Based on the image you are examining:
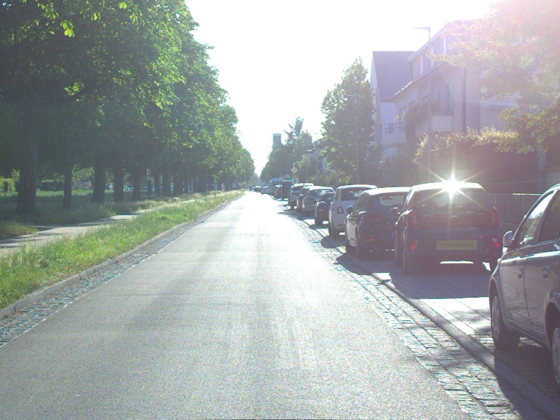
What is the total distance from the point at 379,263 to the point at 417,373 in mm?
12781

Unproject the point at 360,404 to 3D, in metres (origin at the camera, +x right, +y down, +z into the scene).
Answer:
(0.56, 1.33, 8.25)

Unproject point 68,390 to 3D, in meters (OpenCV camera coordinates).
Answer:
(-1.52, 1.29, 8.61)

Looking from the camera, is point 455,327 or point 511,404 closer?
point 511,404

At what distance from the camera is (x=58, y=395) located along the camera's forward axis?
27.7 ft

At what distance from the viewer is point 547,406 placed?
8.23 metres

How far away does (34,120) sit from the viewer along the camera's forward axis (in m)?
45.8

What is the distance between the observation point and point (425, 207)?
760 inches

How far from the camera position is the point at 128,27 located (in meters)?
40.2

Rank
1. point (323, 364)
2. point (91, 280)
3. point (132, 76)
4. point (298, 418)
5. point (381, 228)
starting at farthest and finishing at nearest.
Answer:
point (132, 76) > point (381, 228) > point (91, 280) > point (323, 364) > point (298, 418)

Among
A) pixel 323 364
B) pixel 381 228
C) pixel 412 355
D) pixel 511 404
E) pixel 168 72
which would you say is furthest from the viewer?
pixel 168 72

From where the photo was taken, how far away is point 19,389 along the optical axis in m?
8.73

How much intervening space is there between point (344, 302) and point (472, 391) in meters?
5.97

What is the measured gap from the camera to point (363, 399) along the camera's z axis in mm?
8434

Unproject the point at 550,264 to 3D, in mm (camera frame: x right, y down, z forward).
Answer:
(1999, 398, 8870)

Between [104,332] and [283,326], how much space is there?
5.99 feet

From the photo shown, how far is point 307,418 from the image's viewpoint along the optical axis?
7704 millimetres

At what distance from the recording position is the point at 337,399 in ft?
27.5

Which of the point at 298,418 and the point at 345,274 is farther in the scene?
the point at 345,274

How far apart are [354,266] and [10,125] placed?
35770 millimetres

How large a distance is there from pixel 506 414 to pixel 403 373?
67.1 inches

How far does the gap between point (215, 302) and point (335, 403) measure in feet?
21.0

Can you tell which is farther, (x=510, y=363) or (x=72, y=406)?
(x=510, y=363)
